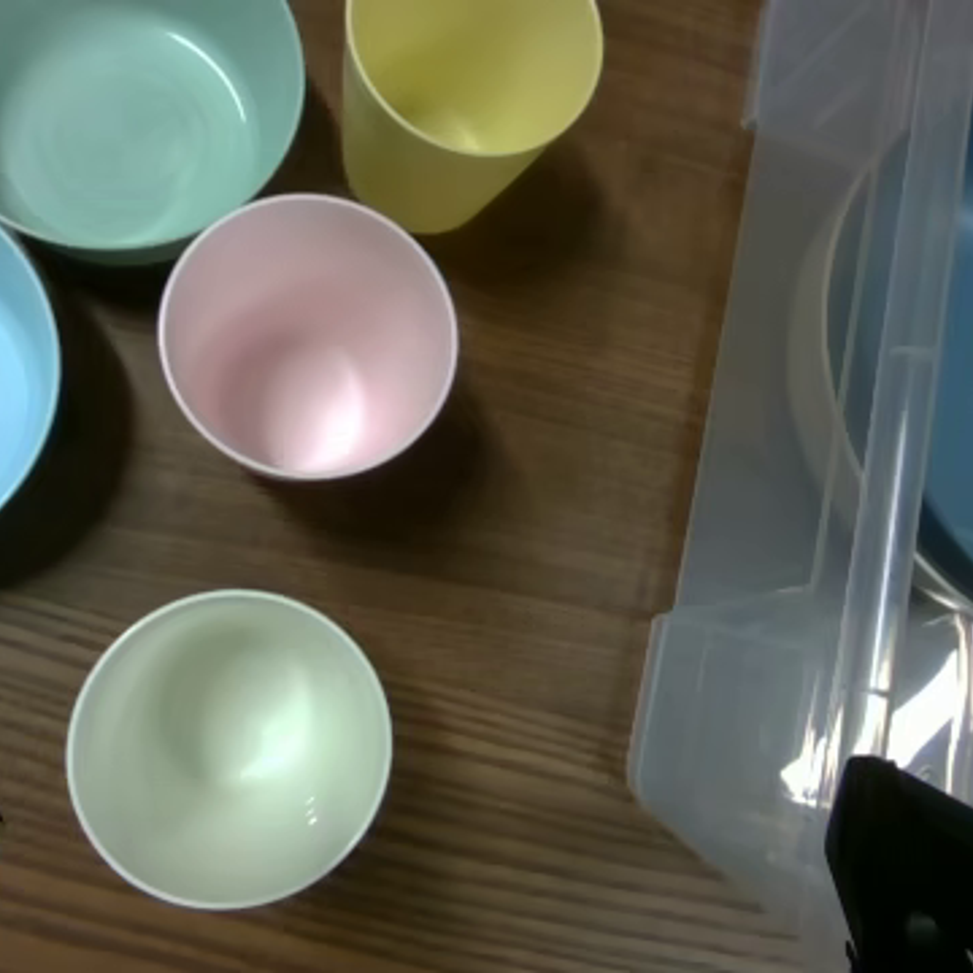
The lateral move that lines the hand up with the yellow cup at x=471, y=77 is 2.0cm right.
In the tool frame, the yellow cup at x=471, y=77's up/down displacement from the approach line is 6.7cm up.
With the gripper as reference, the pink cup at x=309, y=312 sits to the left.
